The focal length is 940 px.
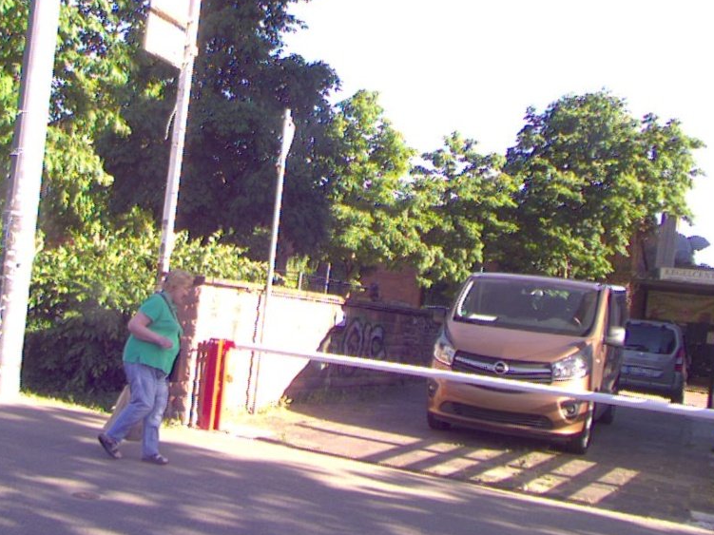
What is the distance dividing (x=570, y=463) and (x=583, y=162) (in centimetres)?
3061

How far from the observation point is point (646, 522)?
8.24 m

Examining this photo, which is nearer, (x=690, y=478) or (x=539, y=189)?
(x=690, y=478)

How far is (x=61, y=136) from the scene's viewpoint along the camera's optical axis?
13.2 m

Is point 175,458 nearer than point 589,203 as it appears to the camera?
Yes

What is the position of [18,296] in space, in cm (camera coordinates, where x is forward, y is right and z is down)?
(1043, -392, 31)

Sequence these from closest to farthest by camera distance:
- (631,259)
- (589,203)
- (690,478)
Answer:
(690,478), (589,203), (631,259)

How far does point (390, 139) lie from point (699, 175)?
12.0 meters

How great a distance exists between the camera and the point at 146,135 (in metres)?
22.3

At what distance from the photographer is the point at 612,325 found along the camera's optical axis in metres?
12.5

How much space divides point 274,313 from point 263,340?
0.60 metres

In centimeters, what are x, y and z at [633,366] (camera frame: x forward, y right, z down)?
(2200, 602, 215)

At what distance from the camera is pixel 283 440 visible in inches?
387

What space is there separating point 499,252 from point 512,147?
4924mm

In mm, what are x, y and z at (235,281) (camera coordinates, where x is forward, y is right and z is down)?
(10575, -1397, 159)

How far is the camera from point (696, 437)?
1412 centimetres

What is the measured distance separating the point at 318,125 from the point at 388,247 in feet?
29.3

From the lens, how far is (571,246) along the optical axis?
35.3 m

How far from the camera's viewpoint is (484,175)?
36.5 m

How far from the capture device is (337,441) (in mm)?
10299

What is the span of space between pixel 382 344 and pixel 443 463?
526 centimetres

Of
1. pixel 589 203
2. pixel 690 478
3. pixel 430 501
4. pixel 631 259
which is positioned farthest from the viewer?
pixel 631 259

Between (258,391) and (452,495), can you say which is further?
(258,391)
